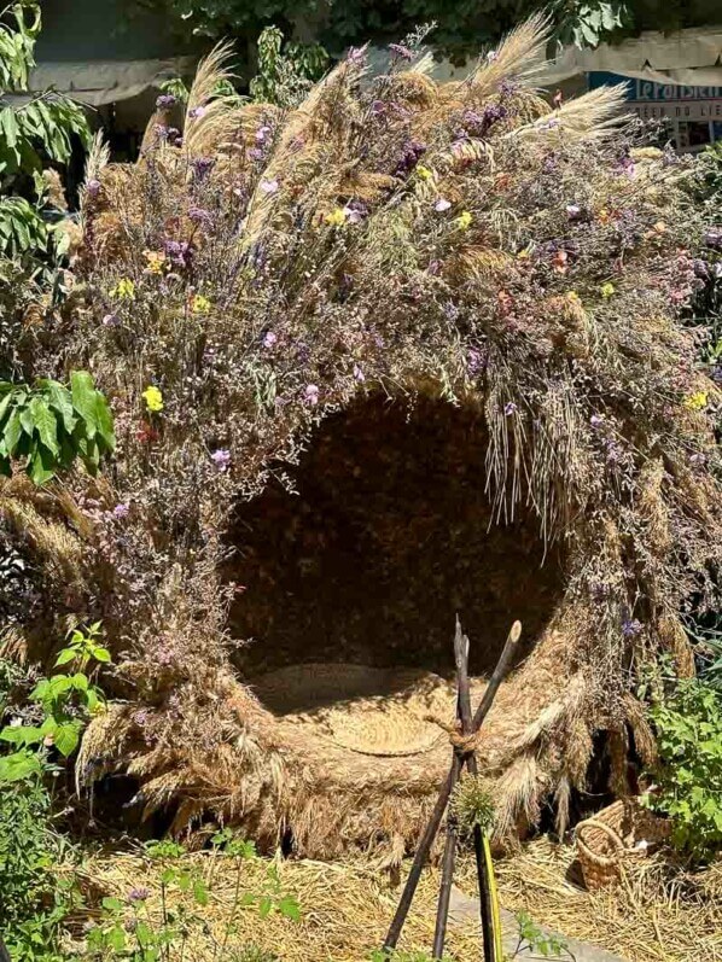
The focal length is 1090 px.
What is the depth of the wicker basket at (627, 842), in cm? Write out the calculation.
Endpoints: (586, 888), (664, 819)
Physical size: about 31.1 cm
Size in the image = sqrt((664 - 586)^2 + (888 - 819)^2) = 104 px
Depth = focal length * physical size / size in the image = 1090 * 31.1 / 104 = 326.0 cm
